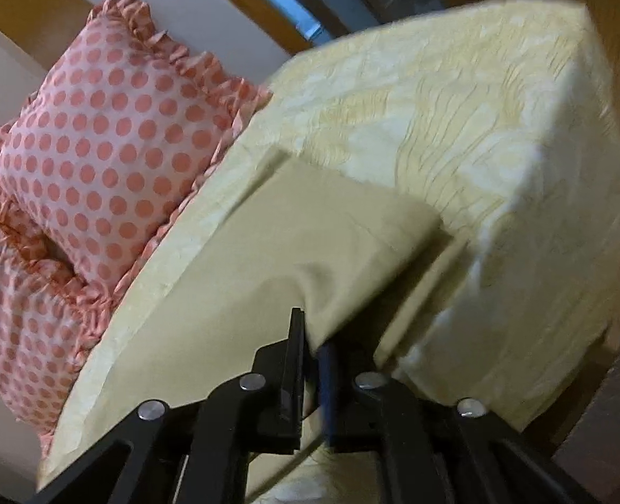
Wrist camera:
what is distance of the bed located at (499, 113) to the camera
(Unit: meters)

0.121 m.

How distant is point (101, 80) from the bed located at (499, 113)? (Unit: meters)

0.531 m.

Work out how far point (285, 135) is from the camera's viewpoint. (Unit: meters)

0.288 m.

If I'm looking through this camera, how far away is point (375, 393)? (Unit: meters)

0.075 m.

